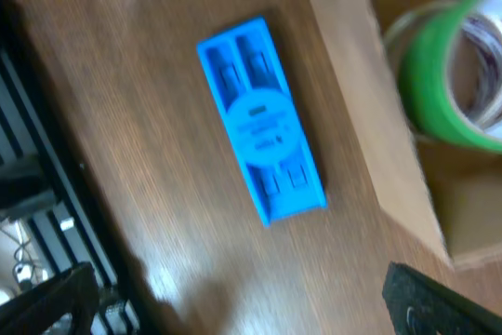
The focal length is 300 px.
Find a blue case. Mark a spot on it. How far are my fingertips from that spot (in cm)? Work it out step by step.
Where the fingertips would meet: pixel (243, 277), depth ~ 9.5 cm
Blue case: pixel (239, 57), depth ~ 21.6 cm
Ahead = object depth - fingertip depth = 21.6 - 9.5 = 12.1 cm
Right of the fingertips ~ -0.3 cm
Down from the fingertips ~ -11.3 cm
Total distance = sqrt(ahead**2 + right**2 + down**2) = sqrt(12.1**2 + (-0.3)**2 + (-11.3)**2) = 16.6 cm
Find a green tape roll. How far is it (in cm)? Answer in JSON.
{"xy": [430, 110], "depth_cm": 16.5}
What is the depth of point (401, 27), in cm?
21.3
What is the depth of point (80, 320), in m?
0.085
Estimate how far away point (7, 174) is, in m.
0.238
